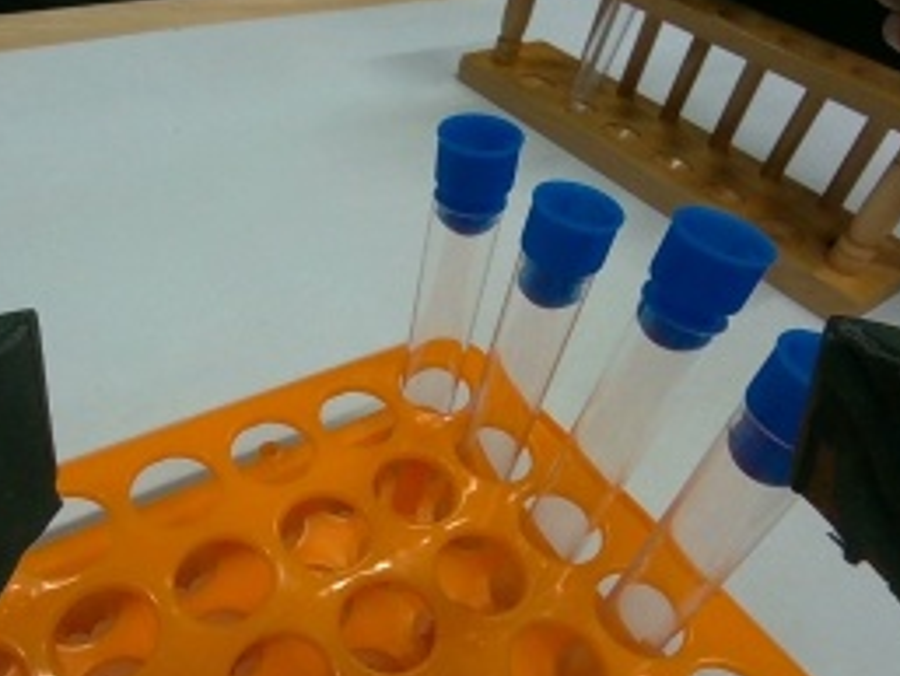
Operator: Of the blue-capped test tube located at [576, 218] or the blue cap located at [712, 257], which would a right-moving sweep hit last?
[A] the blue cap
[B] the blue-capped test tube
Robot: [A] the blue cap
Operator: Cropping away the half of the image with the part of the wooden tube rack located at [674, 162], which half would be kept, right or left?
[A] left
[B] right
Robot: [A] left
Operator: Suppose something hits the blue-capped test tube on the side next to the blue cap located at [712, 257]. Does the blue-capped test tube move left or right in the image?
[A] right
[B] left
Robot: [B] left
